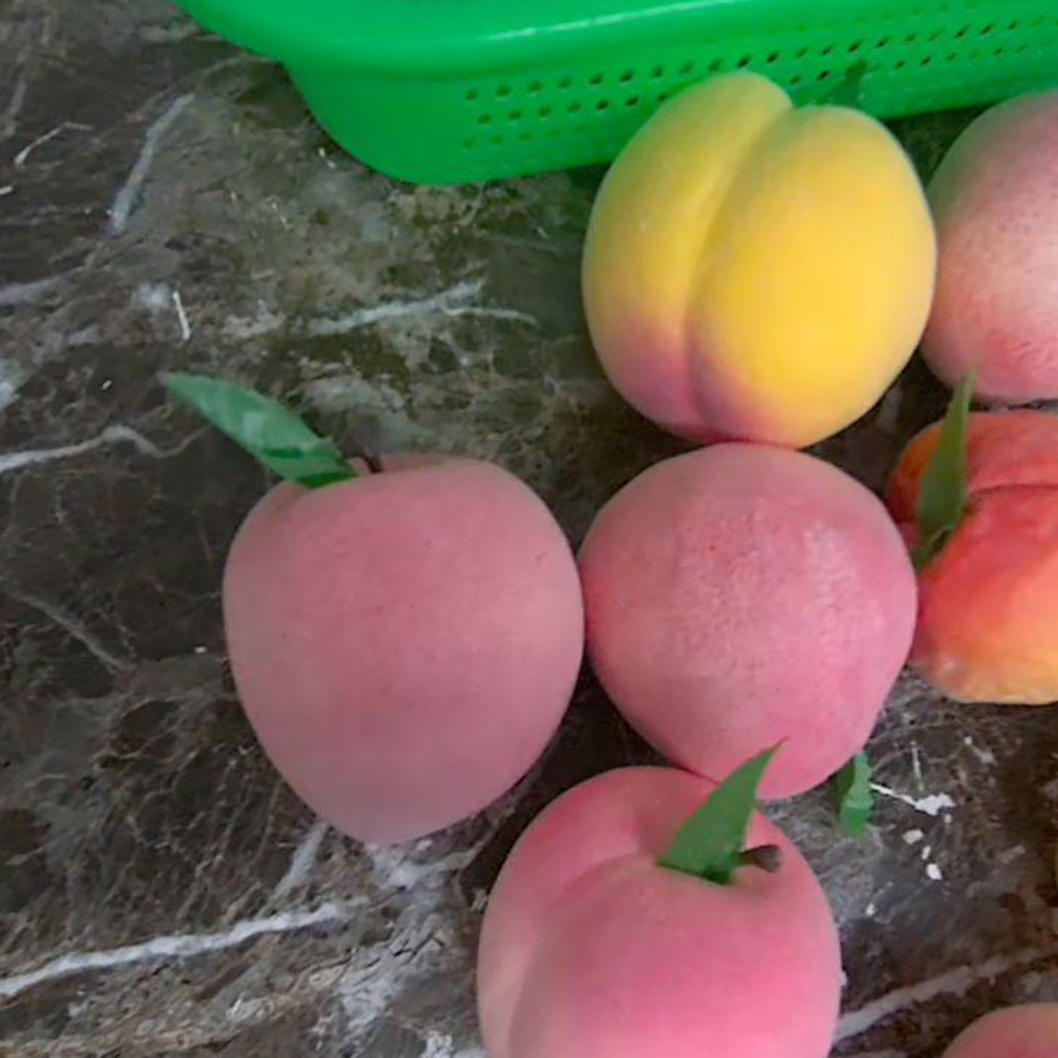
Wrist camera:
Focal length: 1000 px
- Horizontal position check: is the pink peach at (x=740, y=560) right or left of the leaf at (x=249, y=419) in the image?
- right
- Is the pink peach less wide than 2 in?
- nope
